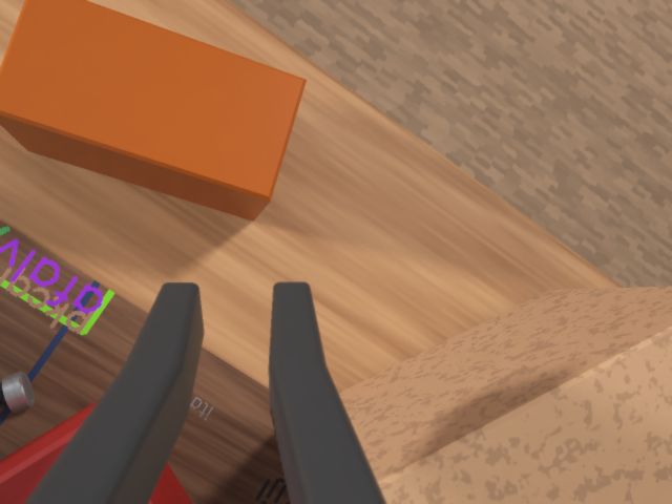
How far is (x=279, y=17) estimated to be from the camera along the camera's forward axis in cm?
98.0

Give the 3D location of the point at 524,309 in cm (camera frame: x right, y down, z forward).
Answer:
(5.5, 1.7, 19.2)

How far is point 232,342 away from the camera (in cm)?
18.3

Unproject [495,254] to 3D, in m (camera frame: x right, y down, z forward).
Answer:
(0.049, 0.001, 0.202)

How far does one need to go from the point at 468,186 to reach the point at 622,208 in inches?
38.75

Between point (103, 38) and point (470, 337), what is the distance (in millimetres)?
121

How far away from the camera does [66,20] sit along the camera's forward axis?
0.460 feet

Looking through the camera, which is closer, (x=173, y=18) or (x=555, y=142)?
(x=173, y=18)

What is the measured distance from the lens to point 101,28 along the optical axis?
142 millimetres

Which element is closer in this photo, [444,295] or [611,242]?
[444,295]

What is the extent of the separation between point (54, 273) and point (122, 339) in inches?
0.97

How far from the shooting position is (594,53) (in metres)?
1.09

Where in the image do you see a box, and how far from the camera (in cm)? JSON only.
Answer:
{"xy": [147, 105], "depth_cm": 14.3}

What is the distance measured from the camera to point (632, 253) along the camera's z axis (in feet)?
3.56

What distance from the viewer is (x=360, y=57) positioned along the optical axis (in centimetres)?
100.3

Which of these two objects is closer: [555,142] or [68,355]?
[68,355]

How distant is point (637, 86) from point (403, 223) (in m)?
1.07

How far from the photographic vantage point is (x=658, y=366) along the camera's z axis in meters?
0.12
